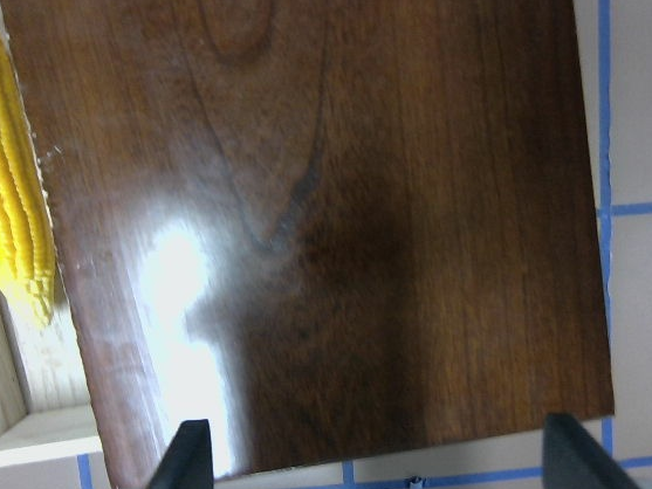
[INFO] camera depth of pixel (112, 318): 26.3 centimetres
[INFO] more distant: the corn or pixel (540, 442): Pixel (540, 442)
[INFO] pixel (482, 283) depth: 26.2 centimetres
